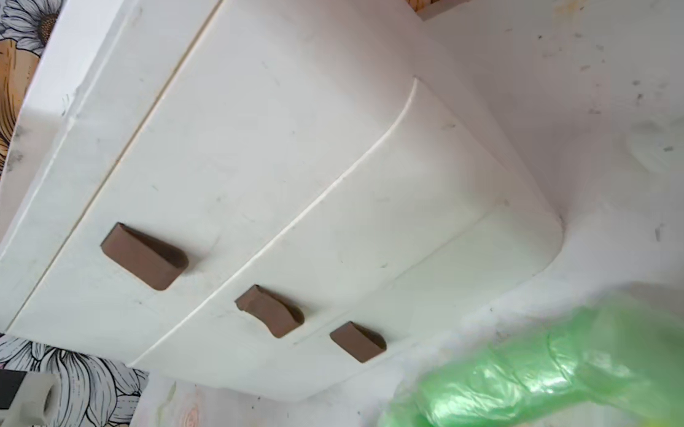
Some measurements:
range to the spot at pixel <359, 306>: 25.5 cm
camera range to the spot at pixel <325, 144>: 16.4 cm
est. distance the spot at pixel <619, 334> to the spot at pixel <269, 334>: 18.6 cm
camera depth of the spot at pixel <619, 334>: 16.8 cm
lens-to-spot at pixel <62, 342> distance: 25.3 cm
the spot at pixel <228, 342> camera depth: 27.1 cm
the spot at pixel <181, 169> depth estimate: 16.5 cm
